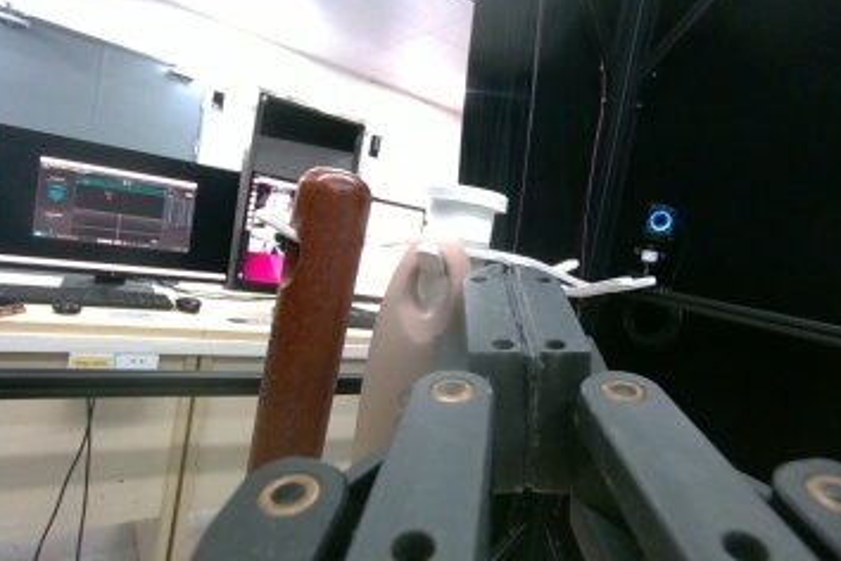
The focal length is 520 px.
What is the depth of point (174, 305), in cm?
138.0
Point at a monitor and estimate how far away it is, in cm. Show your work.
Pixel: (108, 212)
Edge pixels: (94, 277), (109, 147)
Span in pixels = √((109 - 94)² + (277 - 147)²) = 131 px
Real span ≈ 34.8 cm
Depth = focal length · real span / span in pixels = 520 · 34.8 / 131 = 138.1 cm
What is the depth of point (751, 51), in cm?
113.6
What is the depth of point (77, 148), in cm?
130.3
